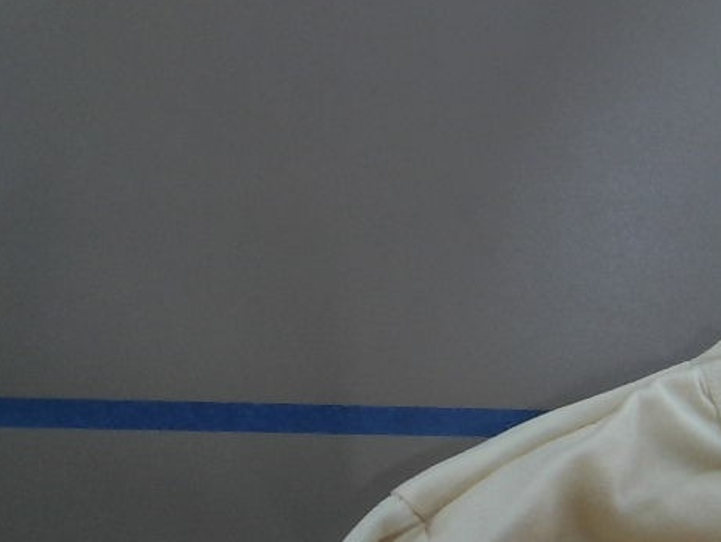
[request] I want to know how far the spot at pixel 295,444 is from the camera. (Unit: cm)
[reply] Roughly 24.3 centimetres.
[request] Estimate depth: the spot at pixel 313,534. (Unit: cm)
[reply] Roughly 23.1 centimetres.
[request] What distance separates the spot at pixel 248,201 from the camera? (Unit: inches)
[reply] Its depth is about 11.0 inches.
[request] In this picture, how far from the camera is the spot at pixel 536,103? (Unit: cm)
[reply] It's roughly 30.4 centimetres from the lens.
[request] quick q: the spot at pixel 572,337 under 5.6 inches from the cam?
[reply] Nope
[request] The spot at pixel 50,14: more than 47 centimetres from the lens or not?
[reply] Nope
